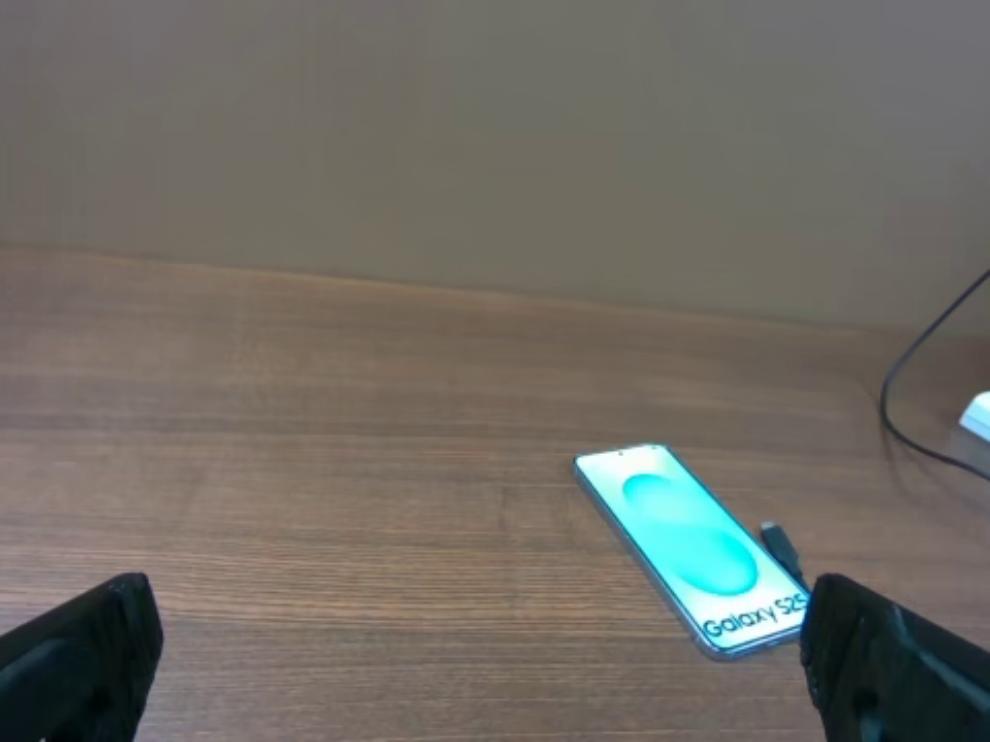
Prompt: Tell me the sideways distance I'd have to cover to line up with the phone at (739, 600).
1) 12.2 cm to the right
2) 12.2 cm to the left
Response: 1

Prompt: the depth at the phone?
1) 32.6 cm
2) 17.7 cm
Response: 1

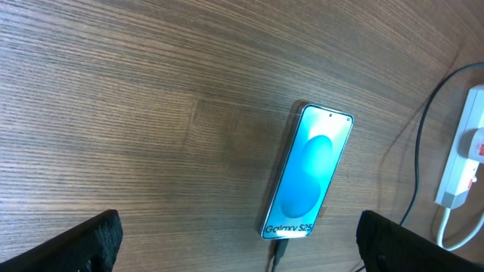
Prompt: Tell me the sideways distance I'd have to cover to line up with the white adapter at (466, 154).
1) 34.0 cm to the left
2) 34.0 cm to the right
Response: 2

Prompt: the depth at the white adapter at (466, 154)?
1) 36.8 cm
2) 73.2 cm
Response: 1

